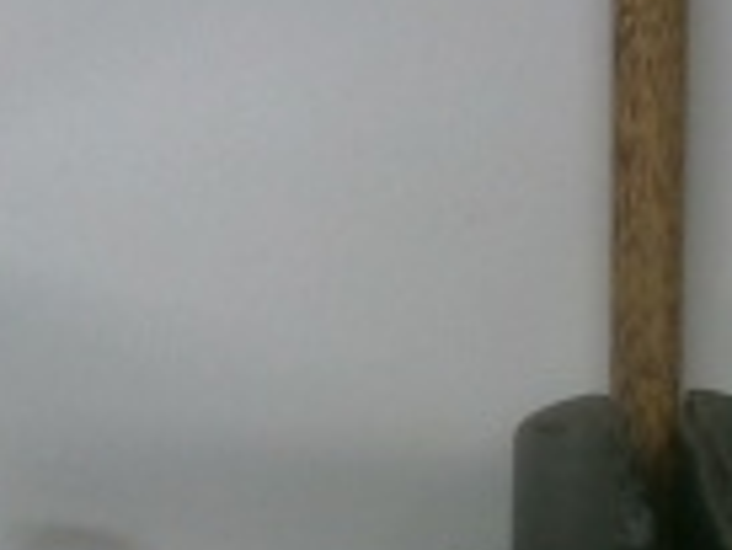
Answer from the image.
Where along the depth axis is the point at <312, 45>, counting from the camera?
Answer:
Looks like 11.9 centimetres.
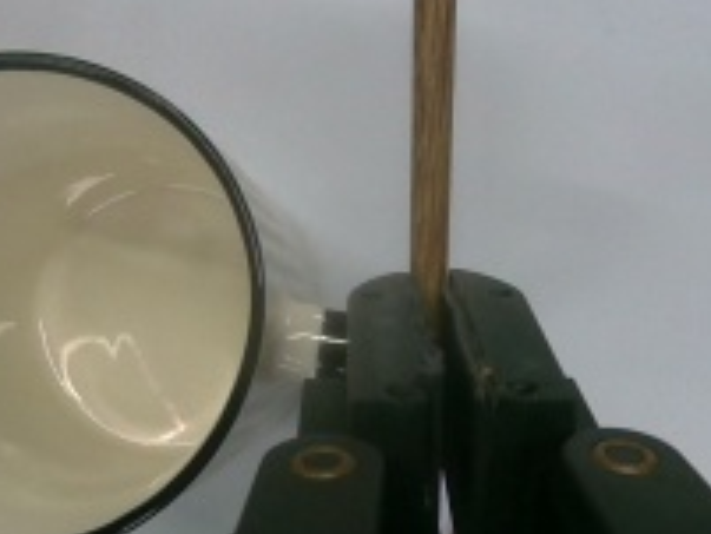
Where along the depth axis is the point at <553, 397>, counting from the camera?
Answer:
Looks like 7.7 centimetres.
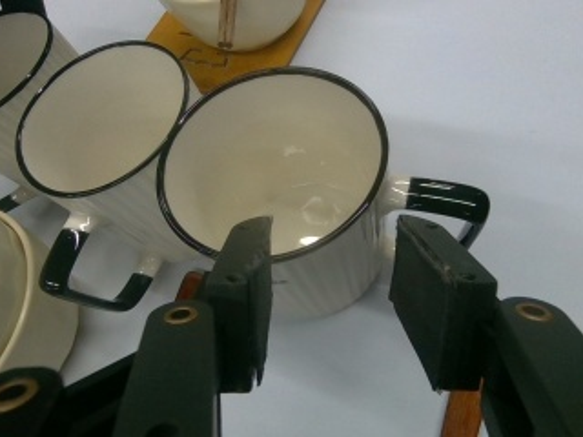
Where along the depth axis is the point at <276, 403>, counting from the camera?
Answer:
Looks like 20.2 centimetres.
